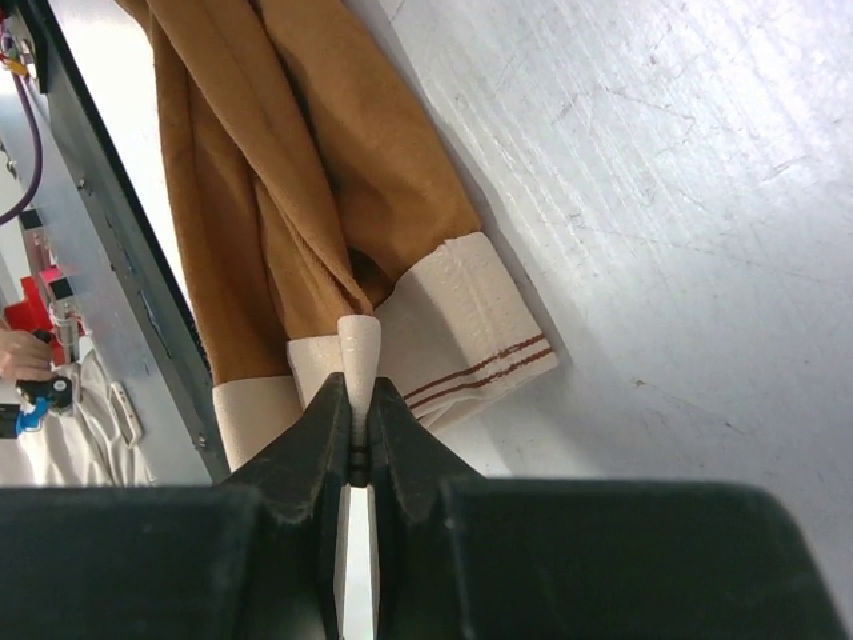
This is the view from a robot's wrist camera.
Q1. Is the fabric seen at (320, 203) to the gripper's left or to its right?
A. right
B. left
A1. B

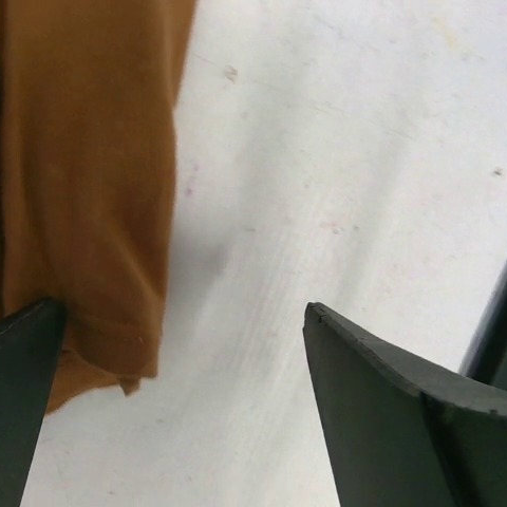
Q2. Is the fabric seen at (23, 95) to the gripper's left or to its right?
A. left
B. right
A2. A

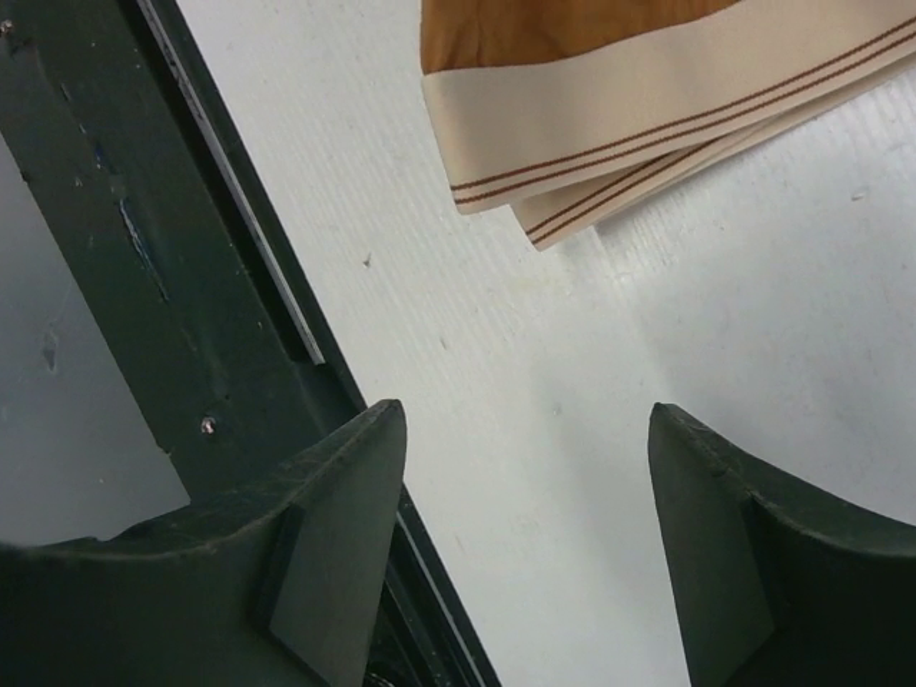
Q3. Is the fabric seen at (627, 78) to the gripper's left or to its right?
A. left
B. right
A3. B

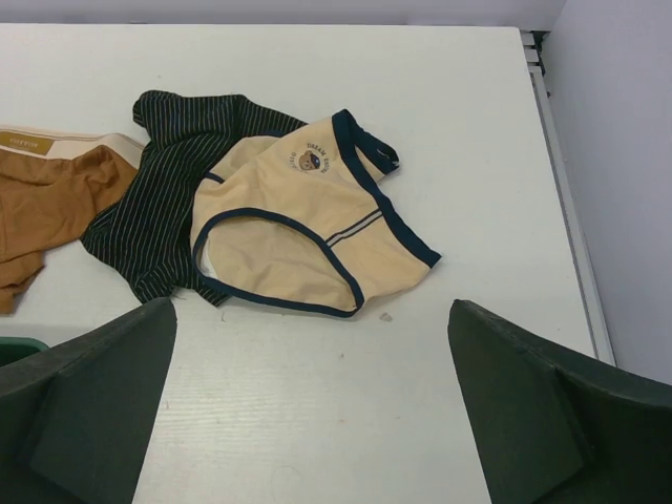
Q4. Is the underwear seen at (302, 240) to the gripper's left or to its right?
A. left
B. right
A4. A

